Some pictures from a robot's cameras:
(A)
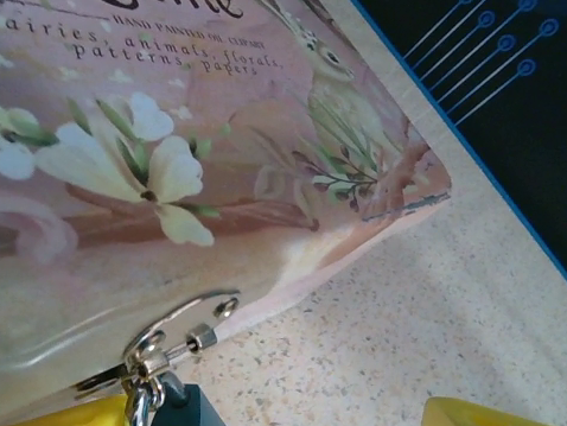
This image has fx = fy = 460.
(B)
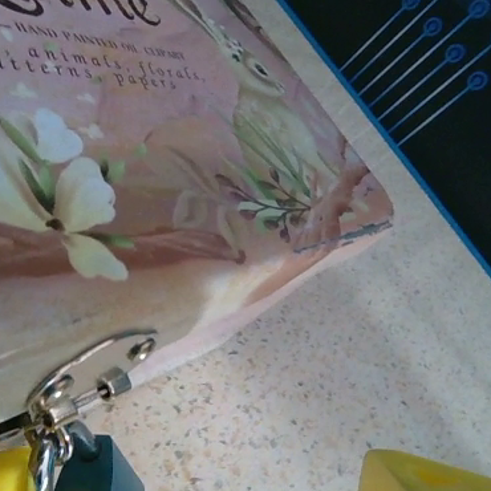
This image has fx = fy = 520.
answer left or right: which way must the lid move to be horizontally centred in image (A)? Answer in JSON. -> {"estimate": "right"}
